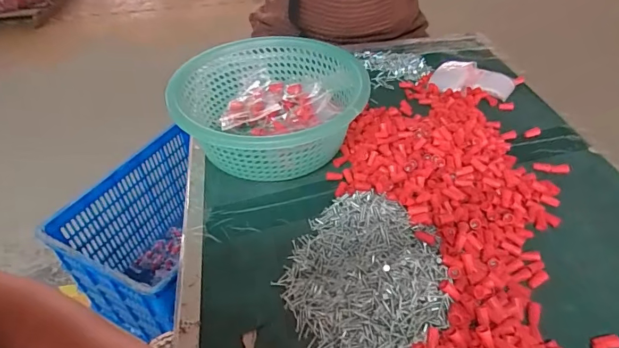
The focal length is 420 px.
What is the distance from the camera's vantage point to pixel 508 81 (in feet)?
2.457

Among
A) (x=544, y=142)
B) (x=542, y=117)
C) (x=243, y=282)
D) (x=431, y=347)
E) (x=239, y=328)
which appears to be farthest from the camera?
(x=542, y=117)

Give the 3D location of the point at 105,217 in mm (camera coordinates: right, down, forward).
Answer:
(-647, 137, 1330)

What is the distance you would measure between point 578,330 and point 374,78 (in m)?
0.522

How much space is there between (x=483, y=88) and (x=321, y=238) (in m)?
0.434

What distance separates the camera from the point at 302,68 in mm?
705

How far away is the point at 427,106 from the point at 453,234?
0.977ft

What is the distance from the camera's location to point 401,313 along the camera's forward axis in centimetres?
39.5

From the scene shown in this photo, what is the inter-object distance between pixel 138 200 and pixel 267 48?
952mm

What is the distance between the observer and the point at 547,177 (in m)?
0.578

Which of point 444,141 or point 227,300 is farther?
point 444,141

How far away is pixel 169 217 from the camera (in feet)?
5.253

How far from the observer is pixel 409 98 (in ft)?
2.399

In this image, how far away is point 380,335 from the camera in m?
0.392

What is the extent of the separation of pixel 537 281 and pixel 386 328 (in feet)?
0.597

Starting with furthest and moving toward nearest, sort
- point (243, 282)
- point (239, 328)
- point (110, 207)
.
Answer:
1. point (110, 207)
2. point (243, 282)
3. point (239, 328)

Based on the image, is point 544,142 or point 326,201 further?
point 544,142

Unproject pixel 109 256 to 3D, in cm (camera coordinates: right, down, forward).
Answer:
(-65.4, 27.1, 137.8)

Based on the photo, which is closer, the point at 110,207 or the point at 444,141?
the point at 444,141

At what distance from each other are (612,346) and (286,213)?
364 millimetres

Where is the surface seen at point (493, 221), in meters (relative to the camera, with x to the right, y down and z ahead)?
(0.219, 0.057, 0.501)

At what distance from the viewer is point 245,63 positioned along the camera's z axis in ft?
2.317

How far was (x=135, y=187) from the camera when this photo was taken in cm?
141.5
